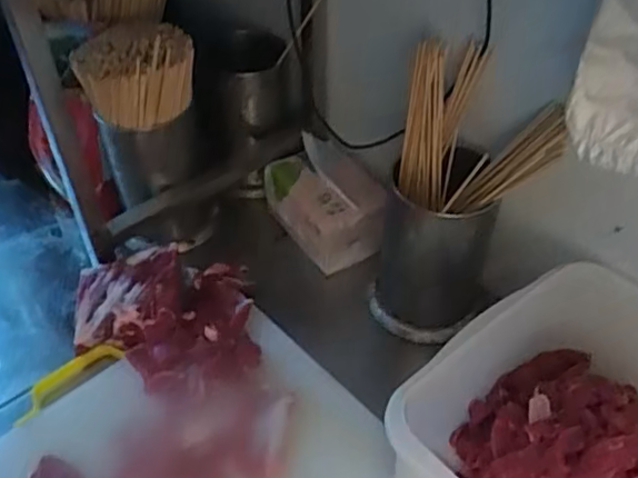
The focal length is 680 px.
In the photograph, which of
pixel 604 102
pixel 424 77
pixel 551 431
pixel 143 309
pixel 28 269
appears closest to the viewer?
pixel 604 102

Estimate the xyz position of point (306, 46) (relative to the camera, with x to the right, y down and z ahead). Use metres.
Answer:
(-0.013, -0.191, 0.670)

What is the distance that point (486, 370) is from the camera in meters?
0.53

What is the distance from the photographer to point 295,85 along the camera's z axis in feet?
2.37

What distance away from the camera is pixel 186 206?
69.7 cm

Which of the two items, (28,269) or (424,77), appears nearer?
(424,77)

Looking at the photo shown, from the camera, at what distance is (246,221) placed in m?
0.77

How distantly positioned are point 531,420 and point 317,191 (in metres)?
0.30

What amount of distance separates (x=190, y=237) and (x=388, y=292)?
223 millimetres

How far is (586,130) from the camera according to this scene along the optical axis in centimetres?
45.6

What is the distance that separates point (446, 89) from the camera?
567 millimetres

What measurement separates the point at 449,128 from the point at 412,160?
4.1 centimetres

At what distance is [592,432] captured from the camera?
47.4 cm

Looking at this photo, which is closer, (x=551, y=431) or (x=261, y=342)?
(x=551, y=431)

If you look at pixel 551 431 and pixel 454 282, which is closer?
pixel 551 431

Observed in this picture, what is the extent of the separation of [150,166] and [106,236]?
84mm

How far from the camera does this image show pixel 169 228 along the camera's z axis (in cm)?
70.0

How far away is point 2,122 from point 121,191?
0.17m

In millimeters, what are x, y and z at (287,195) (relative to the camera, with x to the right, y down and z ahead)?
(-32, -45, 689)

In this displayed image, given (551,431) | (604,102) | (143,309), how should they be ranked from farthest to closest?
1. (143,309)
2. (551,431)
3. (604,102)

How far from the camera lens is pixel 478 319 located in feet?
1.66

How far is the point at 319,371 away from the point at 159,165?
26.5 centimetres

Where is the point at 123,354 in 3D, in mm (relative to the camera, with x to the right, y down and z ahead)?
(-180, 106, 624)
